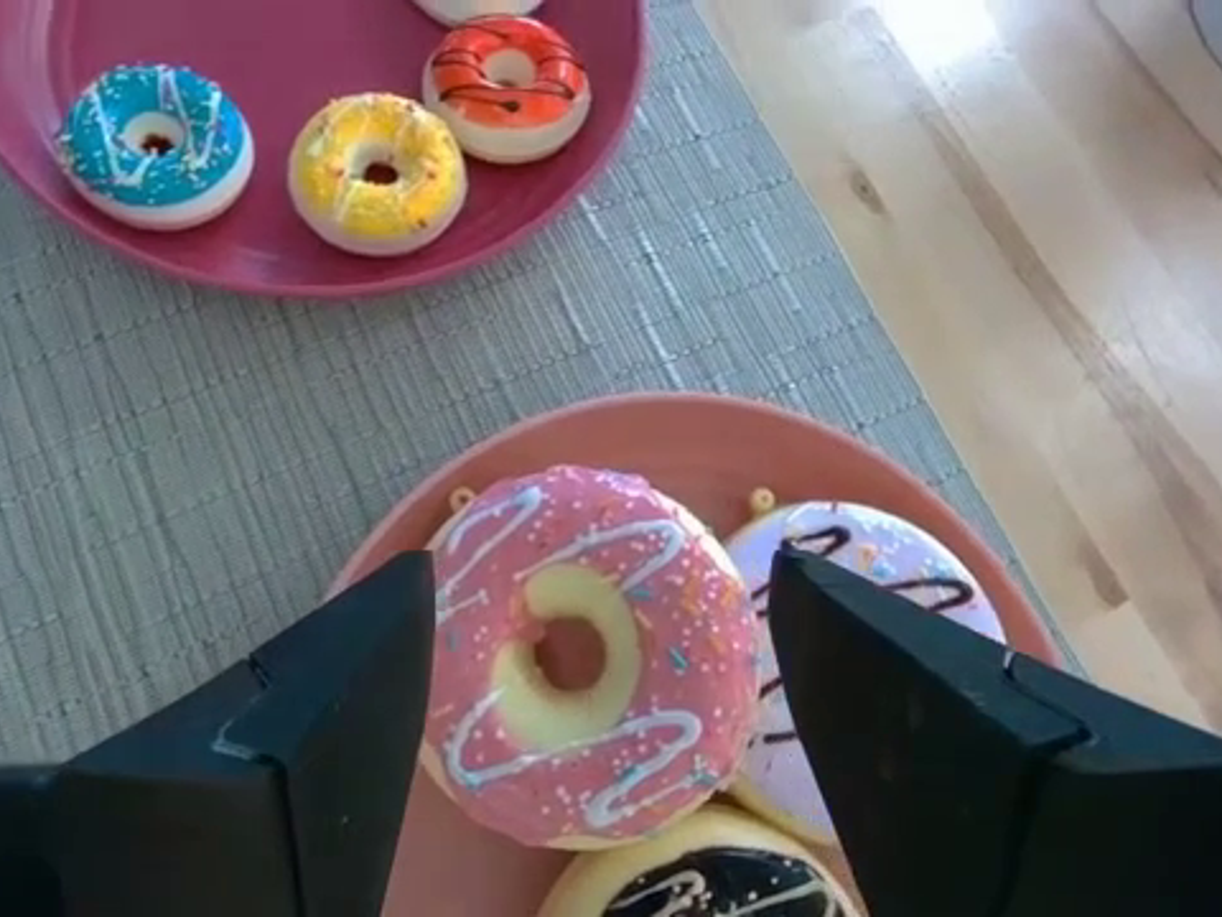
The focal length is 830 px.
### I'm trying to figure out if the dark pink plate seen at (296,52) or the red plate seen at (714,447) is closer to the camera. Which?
red plate

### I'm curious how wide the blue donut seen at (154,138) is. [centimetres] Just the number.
4.9

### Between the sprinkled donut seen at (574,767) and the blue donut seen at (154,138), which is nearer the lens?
sprinkled donut

